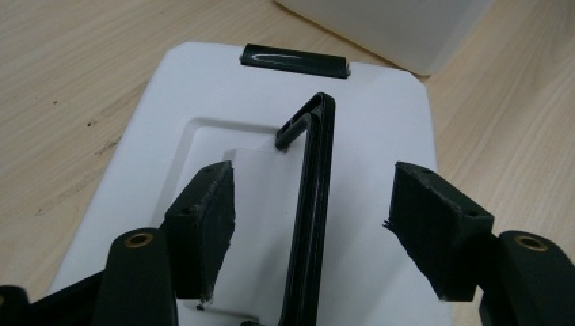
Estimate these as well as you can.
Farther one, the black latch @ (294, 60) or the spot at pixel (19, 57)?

The spot at pixel (19, 57) is further away.

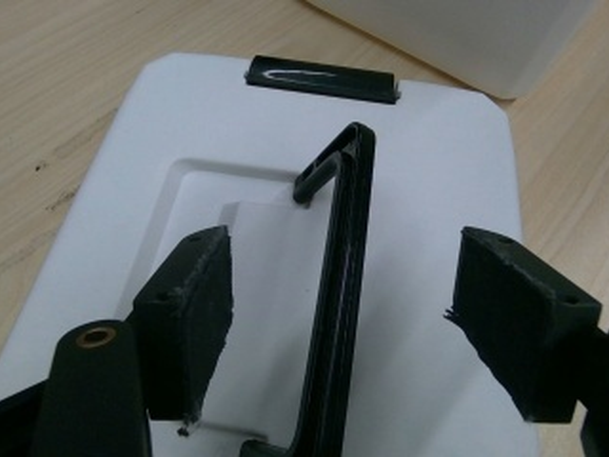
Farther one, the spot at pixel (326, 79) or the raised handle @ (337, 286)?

The spot at pixel (326, 79) is further away.

